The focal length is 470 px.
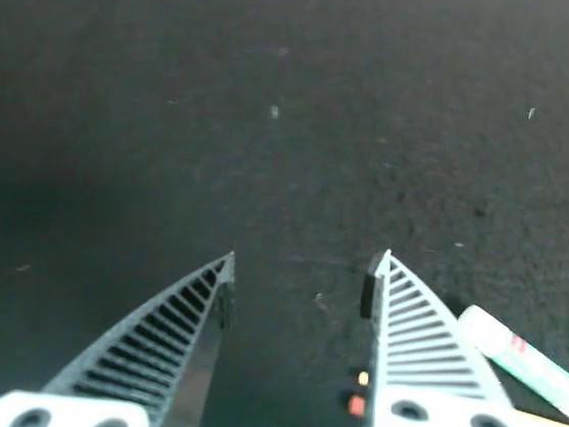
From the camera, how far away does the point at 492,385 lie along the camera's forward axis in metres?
0.09

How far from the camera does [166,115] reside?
10.94 inches

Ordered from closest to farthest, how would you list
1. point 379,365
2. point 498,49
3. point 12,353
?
point 379,365
point 12,353
point 498,49

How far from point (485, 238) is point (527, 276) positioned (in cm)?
3.3

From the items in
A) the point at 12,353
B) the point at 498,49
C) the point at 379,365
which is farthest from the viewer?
the point at 498,49

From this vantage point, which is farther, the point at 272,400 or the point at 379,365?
the point at 272,400

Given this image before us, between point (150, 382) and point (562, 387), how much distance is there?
25.2cm

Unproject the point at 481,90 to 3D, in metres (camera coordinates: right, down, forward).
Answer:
(0.129, -0.080, 0.309)

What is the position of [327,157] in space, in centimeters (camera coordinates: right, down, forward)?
(2.6, -3.4, 28.6)

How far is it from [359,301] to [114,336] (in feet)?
0.63

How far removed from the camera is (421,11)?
0.32 metres

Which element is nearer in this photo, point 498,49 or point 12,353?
point 12,353

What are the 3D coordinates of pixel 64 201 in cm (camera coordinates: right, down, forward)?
(-12.4, -0.7, 25.9)

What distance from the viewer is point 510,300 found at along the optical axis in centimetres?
28.2

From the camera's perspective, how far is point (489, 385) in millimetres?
85

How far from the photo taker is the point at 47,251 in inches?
9.95

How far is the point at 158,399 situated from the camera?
0.09m

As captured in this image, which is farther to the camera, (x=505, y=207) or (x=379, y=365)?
(x=505, y=207)

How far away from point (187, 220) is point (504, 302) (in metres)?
0.19

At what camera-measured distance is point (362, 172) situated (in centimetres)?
28.7

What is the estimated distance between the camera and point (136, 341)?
95 mm

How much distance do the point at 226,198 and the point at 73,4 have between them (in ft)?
0.52

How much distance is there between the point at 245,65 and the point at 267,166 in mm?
68
